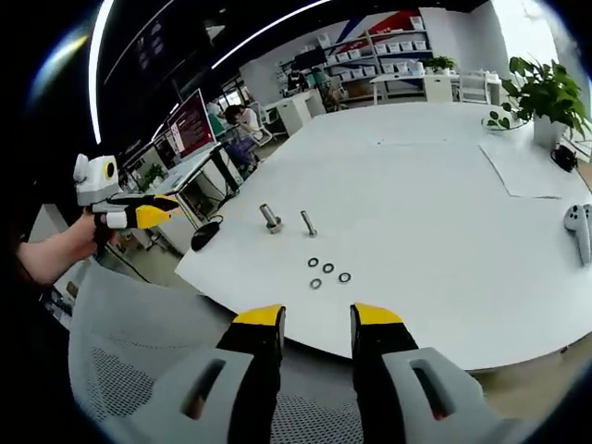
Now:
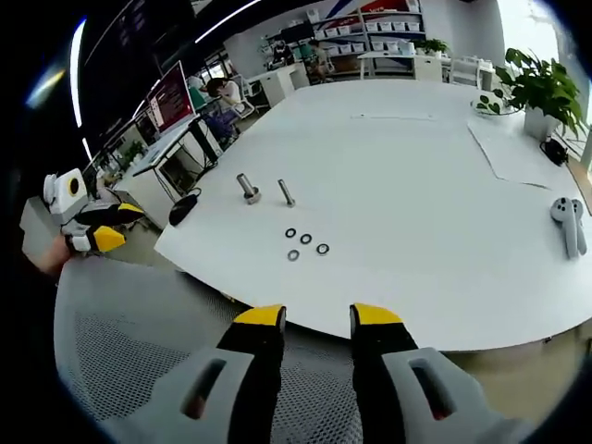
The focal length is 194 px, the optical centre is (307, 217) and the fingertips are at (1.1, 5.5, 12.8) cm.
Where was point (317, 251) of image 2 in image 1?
[340, 279]
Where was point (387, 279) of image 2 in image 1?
[406, 304]
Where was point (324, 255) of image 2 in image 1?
[346, 283]
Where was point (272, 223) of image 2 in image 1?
[294, 253]
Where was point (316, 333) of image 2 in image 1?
[328, 356]
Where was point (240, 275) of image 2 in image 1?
[262, 301]
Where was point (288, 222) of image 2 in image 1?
[310, 252]
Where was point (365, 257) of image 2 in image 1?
[386, 284]
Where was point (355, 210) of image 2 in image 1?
[375, 238]
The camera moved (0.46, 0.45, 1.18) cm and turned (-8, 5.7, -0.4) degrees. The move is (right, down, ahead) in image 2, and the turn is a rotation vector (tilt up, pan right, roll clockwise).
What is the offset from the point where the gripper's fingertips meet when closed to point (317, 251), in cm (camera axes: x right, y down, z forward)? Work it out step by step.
Match in image 1: (340, 279)
Lens distortion: small
Corrected for the turn = (340, 279) rotated by (8, -5.7, 0.4) degrees = (319, 250)
Parallax in x = 319 - 317 = 2 px, too small to triangulate
Estimated depth ≈ 28.4 cm
Right of the camera ≈ 1.6 cm
Down from the camera ≈ 4.9 cm
Offset = (right, down, depth) - fingertips = (1.6, 4.9, 28.4) - (1.1, 5.5, 12.8) = (0.5, -0.6, 15.6) cm
Would the fingertips close on that exact spot? no
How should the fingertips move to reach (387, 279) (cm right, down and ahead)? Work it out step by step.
Match in image 1: (406, 304)
Lens distortion: too large to triangulate
Estimated depth ≈ 22.5 cm
Right of the camera ≈ 10.3 cm
Down from the camera ≈ 8.0 cm
Offset = (right, down, depth) - fingertips = (10.3, 8.0, 22.5) - (1.1, 5.5, 12.8) = (9.2, 2.5, 9.7) cm
Would the fingertips close on that exact spot? no
